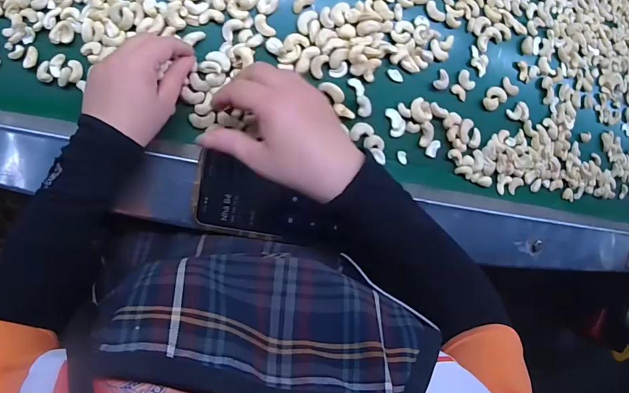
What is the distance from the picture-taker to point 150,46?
0.920ft

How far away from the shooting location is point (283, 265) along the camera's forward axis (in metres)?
0.244

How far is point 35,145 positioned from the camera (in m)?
0.308

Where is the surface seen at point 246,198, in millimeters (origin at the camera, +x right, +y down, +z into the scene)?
(-58, 2, 347)

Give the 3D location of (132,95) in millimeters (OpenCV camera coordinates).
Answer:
(-134, -75, 274)

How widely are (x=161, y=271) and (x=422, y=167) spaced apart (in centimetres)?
29.7

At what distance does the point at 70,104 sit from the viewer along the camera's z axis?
1.058 feet

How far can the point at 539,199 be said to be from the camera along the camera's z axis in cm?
46.3

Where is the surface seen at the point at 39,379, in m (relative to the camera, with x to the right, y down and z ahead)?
(-0.124, 0.093, 0.148)

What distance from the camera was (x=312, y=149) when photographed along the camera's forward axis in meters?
0.287

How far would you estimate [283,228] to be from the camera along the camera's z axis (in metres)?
0.361

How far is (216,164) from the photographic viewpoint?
1.098 ft

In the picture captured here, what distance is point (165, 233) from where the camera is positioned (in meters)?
0.363
